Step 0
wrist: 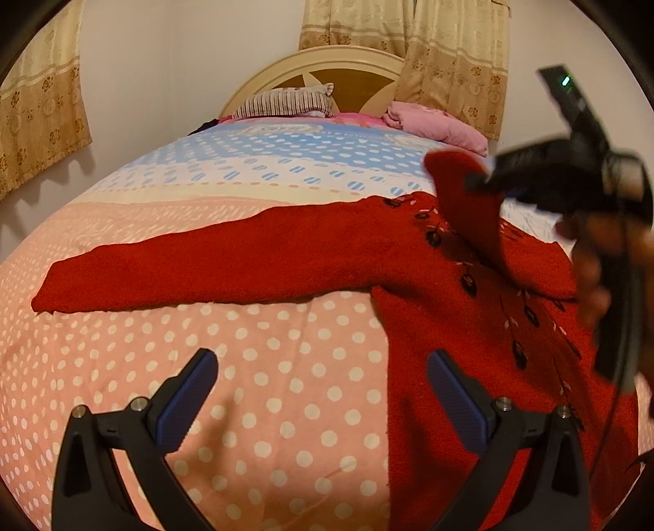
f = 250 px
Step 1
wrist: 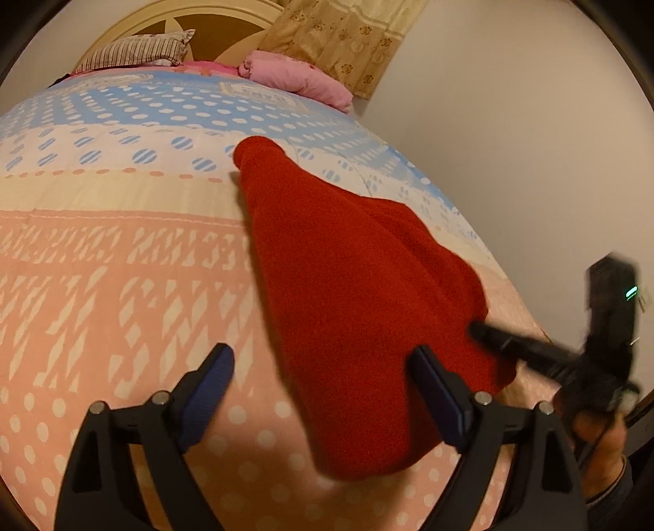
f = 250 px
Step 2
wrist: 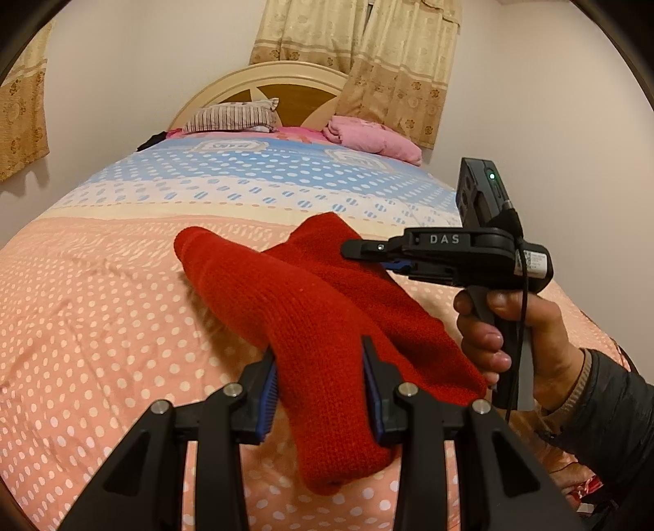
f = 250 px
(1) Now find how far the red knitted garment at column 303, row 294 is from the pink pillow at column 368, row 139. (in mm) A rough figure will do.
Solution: 1381 mm
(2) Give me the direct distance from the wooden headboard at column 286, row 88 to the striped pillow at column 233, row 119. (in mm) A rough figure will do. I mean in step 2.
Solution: 476 mm
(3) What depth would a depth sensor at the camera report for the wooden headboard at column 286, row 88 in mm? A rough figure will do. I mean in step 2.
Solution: 1351 mm
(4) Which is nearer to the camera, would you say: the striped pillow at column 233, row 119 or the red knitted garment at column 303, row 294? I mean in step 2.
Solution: the red knitted garment
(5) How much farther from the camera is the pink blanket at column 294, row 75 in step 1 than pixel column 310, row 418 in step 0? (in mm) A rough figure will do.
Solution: 711 mm
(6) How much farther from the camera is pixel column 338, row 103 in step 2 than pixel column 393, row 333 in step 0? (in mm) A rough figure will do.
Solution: 1268 mm
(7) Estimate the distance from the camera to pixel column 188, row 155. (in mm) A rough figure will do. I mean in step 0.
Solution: 571 mm
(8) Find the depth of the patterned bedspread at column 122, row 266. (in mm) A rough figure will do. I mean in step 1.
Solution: 124 mm
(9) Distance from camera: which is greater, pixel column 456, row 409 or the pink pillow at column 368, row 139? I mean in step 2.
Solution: the pink pillow at column 368, row 139
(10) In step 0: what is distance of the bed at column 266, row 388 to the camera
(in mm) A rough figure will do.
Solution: 143 mm
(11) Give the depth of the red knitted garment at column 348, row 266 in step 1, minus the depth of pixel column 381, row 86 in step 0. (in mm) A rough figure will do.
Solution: -1127 mm
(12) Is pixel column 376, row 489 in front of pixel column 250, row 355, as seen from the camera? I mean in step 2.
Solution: yes
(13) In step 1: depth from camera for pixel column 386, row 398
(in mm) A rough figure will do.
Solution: 97 mm
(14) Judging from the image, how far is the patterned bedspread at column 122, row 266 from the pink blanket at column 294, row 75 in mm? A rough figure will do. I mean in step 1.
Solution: 1150 mm
